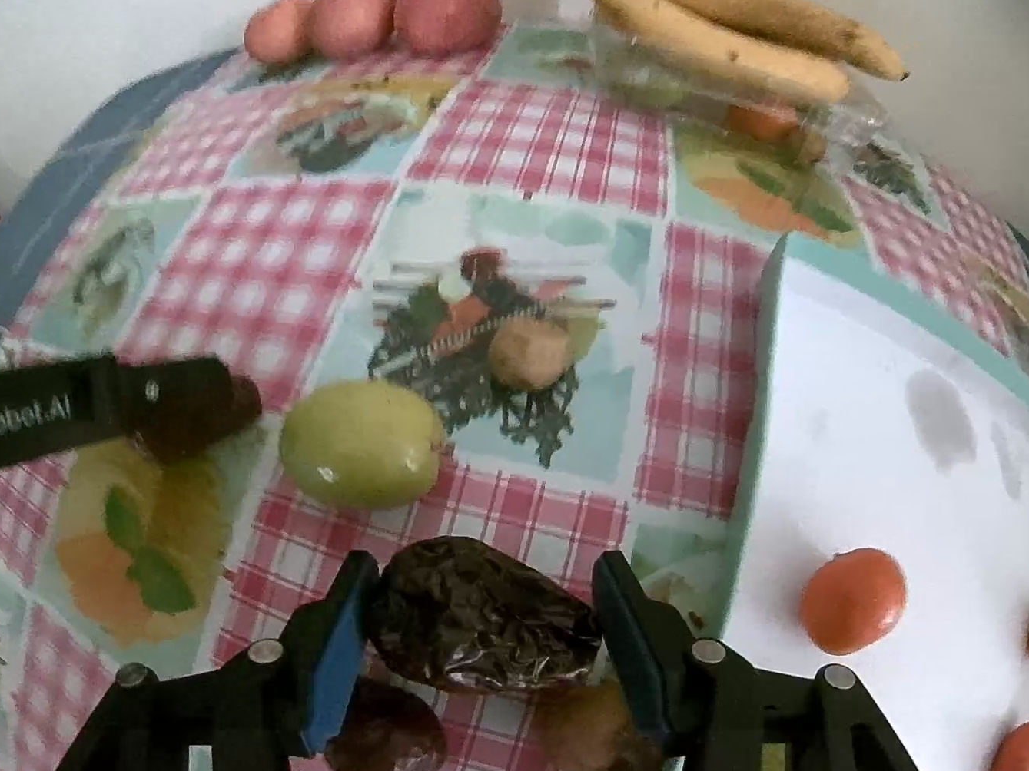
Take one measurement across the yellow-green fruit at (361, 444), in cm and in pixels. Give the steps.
True span ~ 3.6 cm
Edge pixels: (361, 380), (361, 508)
Span in the image = 508 - 380 = 128 px
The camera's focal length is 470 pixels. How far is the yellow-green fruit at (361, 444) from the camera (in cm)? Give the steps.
Depth = focal length * true span / span in the image = 470 * 3.6 / 128 = 13.2 cm
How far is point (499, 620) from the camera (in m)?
0.10
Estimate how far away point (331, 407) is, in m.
0.12
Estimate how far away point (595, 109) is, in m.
0.22
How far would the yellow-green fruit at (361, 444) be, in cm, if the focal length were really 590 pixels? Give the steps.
Depth = focal length * true span / span in the image = 590 * 3.6 / 128 = 16.6 cm
